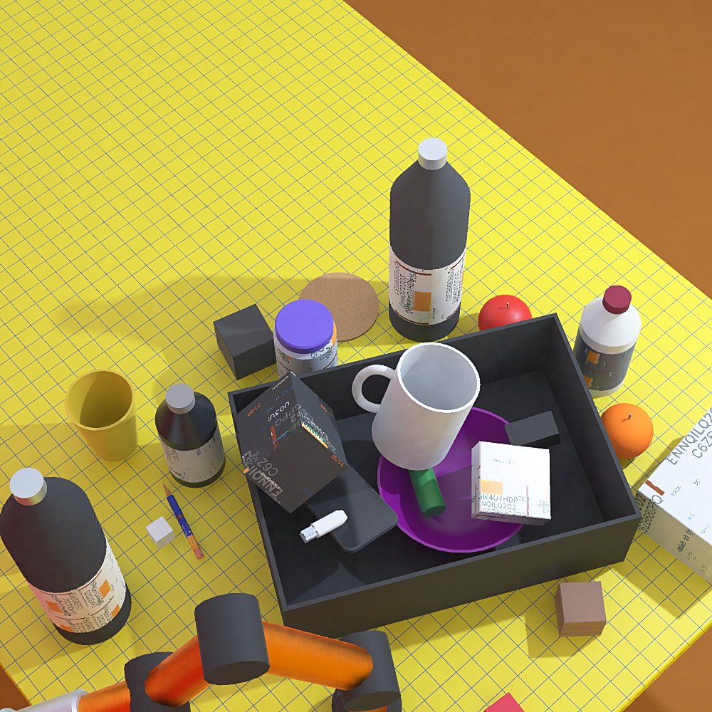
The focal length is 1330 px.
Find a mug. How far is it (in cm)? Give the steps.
Pixel: (414, 422)
Opposite edges: (402, 355), (446, 453)
Span in the image = √((446 − 402)² + (453 − 355)²) = 107 px
True span ≈ 12.1 cm
Depth = focal length × true span / span in the image = 1330 × 12.1 / 107 = 150.4 cm
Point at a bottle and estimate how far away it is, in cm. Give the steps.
Pixel: (65, 557)
Opposite edges: (23, 575), (104, 534)
Span in the image = √((104 − 23)² + (575 − 534)²) = 91 px
True span ≈ 8.4 cm
Depth = focal length × true span / span in the image = 1330 × 8.4 / 91 = 122.8 cm
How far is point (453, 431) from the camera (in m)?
1.403
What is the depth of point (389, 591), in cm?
135.0
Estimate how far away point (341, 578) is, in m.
1.459
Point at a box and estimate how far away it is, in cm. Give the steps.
Pixel: (510, 483)
Opposite edges: (472, 483), (549, 484)
Span in the image = √((549 − 472)² + (484 − 483)²) = 77 px
True span ≈ 8.4 cm
Depth = focal length × true span / span in the image = 1330 × 8.4 / 77 = 145.1 cm
